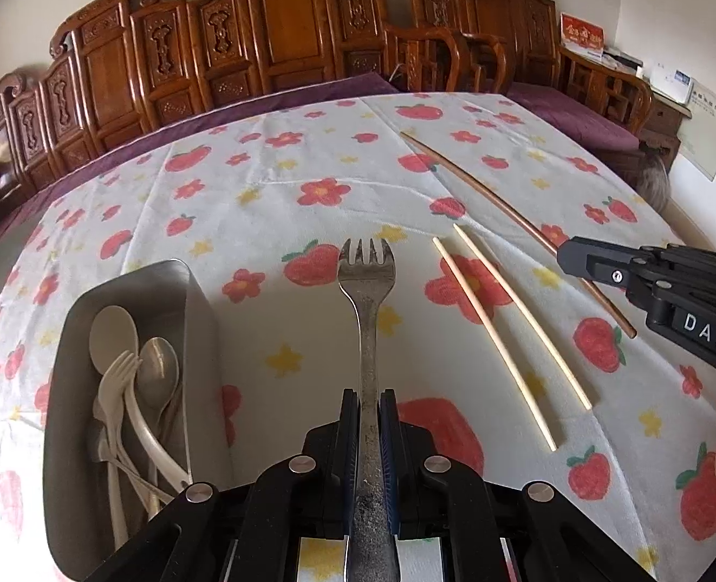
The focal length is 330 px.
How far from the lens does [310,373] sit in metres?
0.208

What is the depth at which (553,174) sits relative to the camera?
36.3cm

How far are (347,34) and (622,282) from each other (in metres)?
1.239

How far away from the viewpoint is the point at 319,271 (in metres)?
0.266

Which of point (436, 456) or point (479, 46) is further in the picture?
point (479, 46)

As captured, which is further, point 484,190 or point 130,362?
point 484,190

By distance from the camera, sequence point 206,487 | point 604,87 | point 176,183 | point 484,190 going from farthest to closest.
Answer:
1. point 604,87
2. point 176,183
3. point 484,190
4. point 206,487

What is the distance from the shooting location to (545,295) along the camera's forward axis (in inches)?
9.35

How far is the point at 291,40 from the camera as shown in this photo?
912mm

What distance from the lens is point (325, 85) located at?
0.969m

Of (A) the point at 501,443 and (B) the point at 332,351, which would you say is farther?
(B) the point at 332,351

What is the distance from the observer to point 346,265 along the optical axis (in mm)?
147

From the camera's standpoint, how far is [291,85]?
1.015 m

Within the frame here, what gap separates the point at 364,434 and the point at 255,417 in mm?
116

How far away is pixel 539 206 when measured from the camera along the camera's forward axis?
31.5 centimetres

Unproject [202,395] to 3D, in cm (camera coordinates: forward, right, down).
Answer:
(16.5, -8.7, 5.7)

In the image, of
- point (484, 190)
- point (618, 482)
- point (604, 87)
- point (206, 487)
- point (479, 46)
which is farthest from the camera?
point (604, 87)

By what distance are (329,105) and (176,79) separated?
81.8 cm

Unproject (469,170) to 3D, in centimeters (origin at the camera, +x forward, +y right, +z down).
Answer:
(36.1, 13.0, -14.4)

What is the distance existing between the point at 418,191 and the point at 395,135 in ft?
0.484

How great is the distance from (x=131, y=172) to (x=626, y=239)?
0.736 metres

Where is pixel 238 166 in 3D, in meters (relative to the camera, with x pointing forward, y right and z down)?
(0.401, -0.158, -0.167)

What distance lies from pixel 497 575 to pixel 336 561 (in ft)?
0.443
